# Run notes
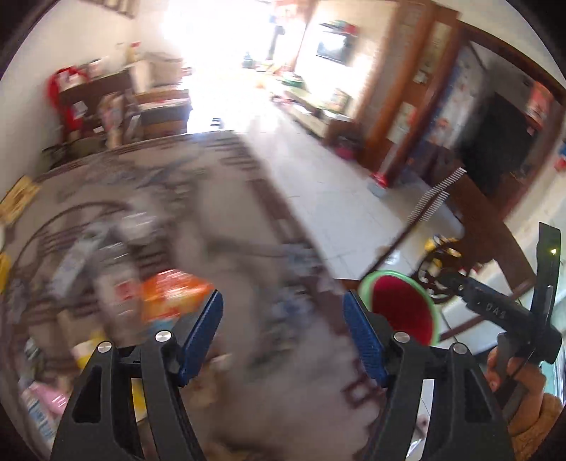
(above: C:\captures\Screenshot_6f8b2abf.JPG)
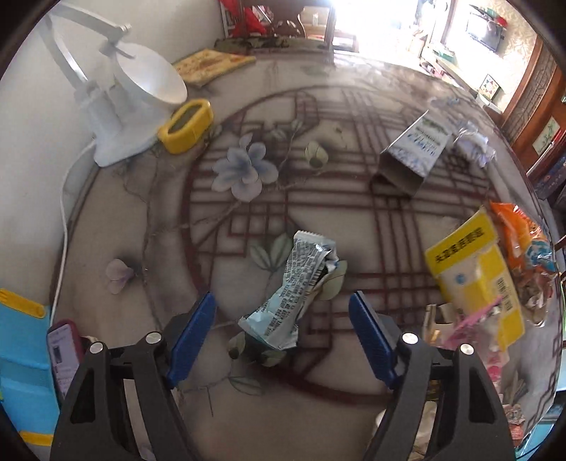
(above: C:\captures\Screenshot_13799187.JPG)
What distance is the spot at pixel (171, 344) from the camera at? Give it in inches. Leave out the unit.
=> 2.7
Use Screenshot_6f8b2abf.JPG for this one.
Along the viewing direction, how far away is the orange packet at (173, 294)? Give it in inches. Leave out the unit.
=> 9.0
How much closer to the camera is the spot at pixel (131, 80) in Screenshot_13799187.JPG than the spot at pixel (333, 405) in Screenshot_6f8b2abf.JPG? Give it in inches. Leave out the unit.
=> 2.3
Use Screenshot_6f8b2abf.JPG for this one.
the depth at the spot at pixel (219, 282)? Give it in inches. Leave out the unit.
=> 12.2
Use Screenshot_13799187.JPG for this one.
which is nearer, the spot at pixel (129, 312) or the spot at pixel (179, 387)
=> spot at pixel (179, 387)
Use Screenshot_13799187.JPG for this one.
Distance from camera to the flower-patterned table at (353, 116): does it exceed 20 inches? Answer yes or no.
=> no
